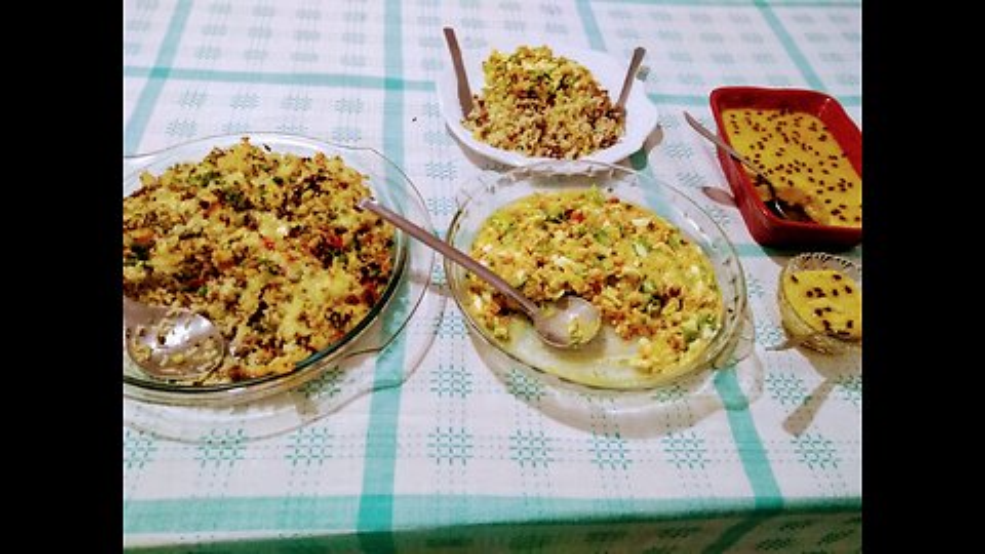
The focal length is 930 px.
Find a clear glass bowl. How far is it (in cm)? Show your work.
Position in the image: (353, 339)
Opposite edges: (140, 401), (407, 179)
Size in pixels = sqrt((407 - 140)**2 + (401 - 179)**2) = 347 px
Physical size ~ 28.5 cm
Depth = focal length * physical size / size in pixels = 930 * 28.5 / 347 = 76.4 cm
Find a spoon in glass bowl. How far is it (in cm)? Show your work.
Position in the image: (546, 319)
Opposite edges: (360, 202), (592, 337)
Size in pixels = sqrt((592 - 360)**2 + (337 - 202)**2) = 268 px
Physical size ~ 21.8 cm
Depth = focal length * physical size / size in pixels = 930 * 21.8 / 268 = 75.6 cm
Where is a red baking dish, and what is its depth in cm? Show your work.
Position in the image: (743, 181)
Opposite edges: (766, 89), (807, 247)
Size in pixels = sqrt((807 - 766)**2 + (247 - 89)**2) = 163 px
Physical size ~ 15.5 cm
Depth = focal length * physical size / size in pixels = 930 * 15.5 / 163 = 88.4 cm
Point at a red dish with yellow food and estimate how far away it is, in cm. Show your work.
Position in the image: (793, 165)
Opposite edges: (743, 87), (846, 247)
Size in pixels = sqrt((846 - 743)**2 + (247 - 87)**2) = 190 px
Physical size ~ 19.4 cm
Depth = focal length * physical size / size in pixels = 930 * 19.4 / 190 = 95.0 cm
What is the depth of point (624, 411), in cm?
73.6
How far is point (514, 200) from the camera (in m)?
0.88
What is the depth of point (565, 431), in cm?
72.2
